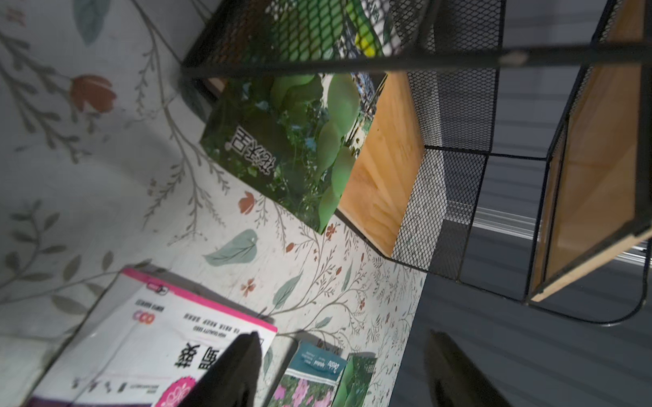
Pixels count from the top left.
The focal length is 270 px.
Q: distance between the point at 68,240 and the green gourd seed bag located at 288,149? 3.5 inches
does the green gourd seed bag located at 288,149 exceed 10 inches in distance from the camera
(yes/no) no
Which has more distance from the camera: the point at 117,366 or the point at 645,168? the point at 117,366
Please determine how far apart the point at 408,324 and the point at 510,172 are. 14.5 inches
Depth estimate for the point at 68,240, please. 3.7 inches
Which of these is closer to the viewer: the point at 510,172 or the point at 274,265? the point at 274,265
